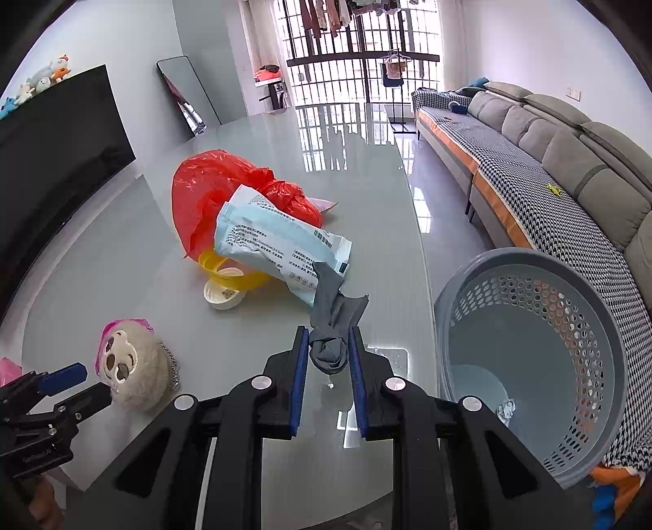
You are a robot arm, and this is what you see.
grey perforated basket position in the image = 529,367
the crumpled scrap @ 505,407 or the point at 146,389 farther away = The crumpled scrap @ 505,407.
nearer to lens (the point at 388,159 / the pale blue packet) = The pale blue packet.
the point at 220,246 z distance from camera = 15.8 cm.
